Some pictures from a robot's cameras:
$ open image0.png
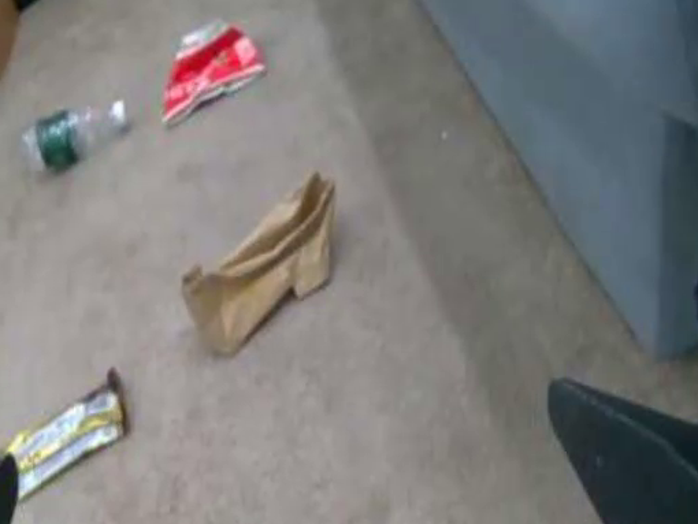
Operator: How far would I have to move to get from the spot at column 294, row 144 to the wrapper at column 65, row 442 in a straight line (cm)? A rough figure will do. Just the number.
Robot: 41
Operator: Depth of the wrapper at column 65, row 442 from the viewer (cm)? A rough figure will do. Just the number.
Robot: 65
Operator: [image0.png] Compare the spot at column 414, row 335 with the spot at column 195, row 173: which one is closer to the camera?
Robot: spot at column 414, row 335
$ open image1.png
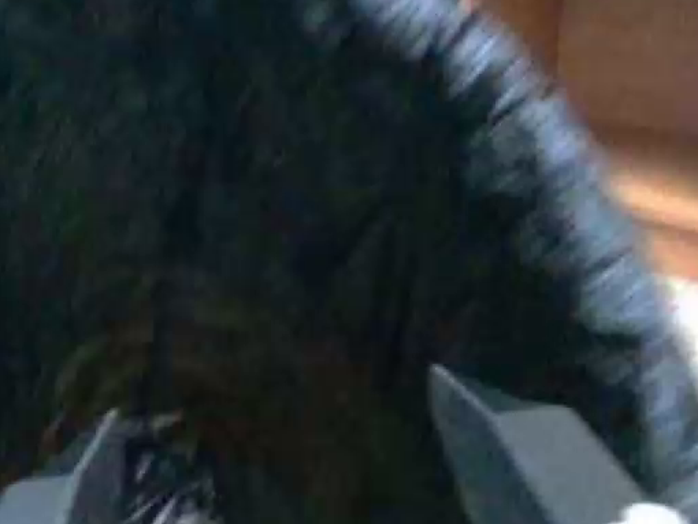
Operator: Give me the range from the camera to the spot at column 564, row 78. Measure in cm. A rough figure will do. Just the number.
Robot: 128
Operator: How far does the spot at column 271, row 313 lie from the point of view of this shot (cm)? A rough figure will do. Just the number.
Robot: 25
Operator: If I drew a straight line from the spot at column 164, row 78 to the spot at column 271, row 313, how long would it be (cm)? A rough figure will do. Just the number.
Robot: 7
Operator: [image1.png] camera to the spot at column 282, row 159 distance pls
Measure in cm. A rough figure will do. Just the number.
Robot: 22
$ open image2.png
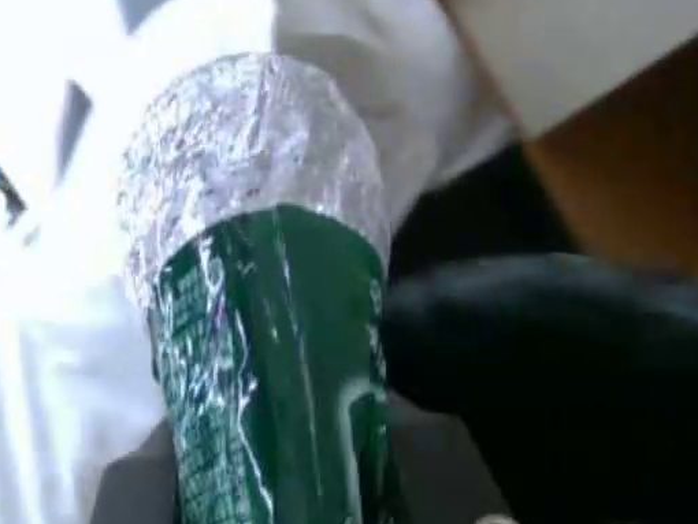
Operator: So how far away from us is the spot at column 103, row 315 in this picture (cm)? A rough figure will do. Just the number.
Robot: 53
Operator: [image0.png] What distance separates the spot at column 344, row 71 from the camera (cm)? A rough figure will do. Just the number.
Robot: 95
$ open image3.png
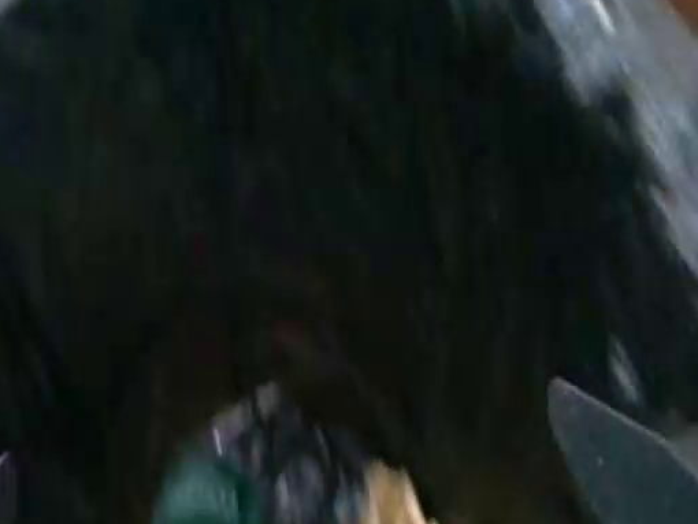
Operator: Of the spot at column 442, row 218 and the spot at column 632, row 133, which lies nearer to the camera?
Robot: spot at column 632, row 133
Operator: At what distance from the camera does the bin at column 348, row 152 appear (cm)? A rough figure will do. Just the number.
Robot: 25
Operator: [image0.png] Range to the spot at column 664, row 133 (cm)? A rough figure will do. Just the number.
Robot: 40
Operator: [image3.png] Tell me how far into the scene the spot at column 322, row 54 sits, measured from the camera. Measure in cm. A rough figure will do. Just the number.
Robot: 24
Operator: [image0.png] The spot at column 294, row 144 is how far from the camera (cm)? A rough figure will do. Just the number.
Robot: 88
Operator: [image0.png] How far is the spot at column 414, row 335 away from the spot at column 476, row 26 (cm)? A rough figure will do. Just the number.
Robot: 25
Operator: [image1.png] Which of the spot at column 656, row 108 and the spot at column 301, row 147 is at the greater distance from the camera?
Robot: spot at column 656, row 108
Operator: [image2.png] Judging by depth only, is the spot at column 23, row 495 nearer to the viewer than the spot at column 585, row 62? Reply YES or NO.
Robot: YES.
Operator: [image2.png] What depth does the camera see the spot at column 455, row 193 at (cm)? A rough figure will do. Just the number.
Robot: 77
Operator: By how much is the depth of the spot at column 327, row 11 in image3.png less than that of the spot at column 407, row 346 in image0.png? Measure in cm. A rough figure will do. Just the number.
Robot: 39
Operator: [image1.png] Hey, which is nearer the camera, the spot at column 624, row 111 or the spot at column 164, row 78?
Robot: spot at column 164, row 78
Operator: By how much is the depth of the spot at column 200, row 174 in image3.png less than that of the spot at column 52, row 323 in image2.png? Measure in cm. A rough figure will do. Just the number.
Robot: 25
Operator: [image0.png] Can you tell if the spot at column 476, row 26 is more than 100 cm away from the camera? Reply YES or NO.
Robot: NO.
